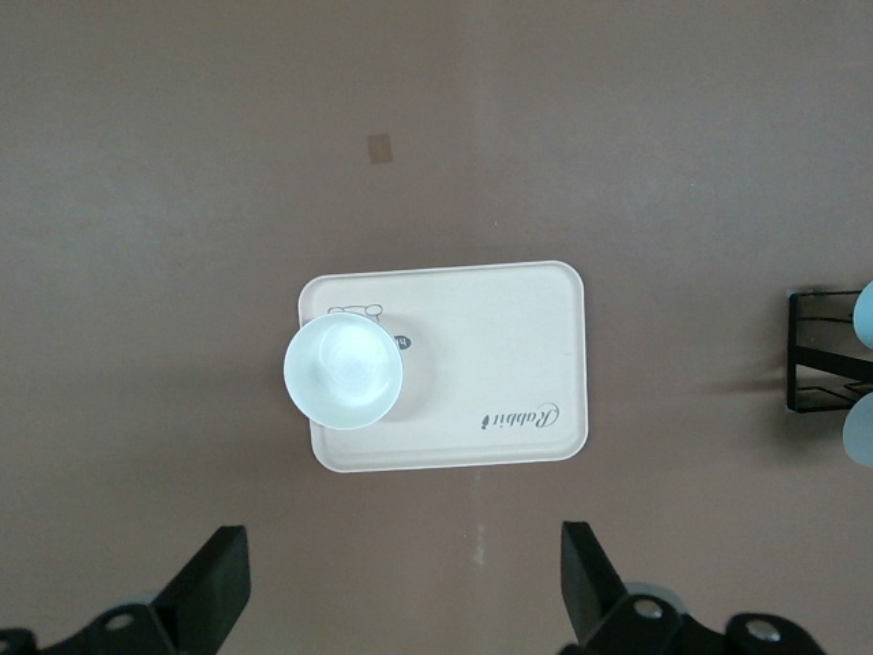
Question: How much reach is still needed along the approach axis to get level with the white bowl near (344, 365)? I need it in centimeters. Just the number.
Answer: 40.5

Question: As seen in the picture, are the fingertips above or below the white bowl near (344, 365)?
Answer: below

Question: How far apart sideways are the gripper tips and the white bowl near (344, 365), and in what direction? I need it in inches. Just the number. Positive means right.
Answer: -3.7

